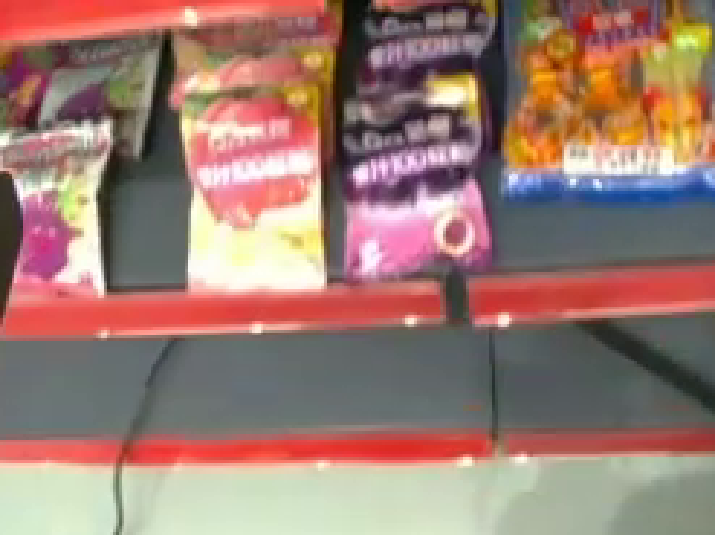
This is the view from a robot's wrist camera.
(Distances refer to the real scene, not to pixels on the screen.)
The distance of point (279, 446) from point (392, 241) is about 49 cm.
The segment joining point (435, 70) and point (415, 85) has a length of 2 cm.
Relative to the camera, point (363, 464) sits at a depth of 114 cm.
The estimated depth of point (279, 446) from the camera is 111 cm.
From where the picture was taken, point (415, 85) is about 74 cm away.
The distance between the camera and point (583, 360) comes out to 106 cm.
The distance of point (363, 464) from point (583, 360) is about 29 cm.
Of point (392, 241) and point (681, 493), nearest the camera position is point (392, 241).
